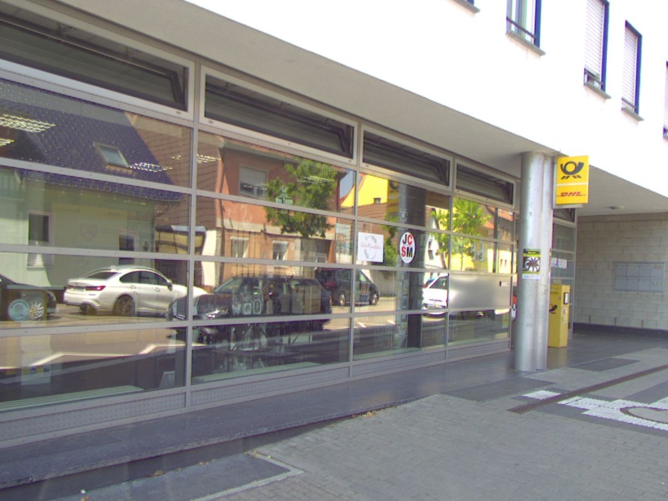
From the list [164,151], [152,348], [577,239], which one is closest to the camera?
[152,348]

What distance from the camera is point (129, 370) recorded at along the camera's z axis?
25.0ft

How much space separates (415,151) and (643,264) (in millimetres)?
10017

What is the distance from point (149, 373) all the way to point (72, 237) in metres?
4.22

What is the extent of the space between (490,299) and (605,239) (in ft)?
25.3

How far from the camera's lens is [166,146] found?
7.64 metres

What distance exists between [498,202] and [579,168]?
67.6 inches

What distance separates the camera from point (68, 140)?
728 centimetres

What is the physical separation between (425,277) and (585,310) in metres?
8.92

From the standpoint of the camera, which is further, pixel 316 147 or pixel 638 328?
pixel 638 328

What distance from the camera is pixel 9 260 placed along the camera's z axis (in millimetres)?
8290

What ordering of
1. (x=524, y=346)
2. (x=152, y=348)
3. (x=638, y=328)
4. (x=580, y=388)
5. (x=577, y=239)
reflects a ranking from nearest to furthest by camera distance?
(x=152, y=348)
(x=580, y=388)
(x=524, y=346)
(x=638, y=328)
(x=577, y=239)

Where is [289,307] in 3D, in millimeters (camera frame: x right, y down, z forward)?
(-520, 635, 6789)

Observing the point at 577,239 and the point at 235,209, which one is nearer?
the point at 235,209

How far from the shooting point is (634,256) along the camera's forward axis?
16.1 metres

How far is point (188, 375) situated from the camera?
24.1 feet

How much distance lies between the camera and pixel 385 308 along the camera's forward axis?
8.94 metres

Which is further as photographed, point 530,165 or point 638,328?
point 638,328

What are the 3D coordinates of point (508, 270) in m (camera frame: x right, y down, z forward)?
(3.06, 0.36, 11.12)

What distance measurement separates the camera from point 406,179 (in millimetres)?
8060

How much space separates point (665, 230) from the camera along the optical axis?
15.7m

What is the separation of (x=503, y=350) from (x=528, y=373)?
2.21 metres

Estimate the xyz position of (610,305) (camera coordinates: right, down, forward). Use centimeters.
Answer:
(704, 141, 1641)
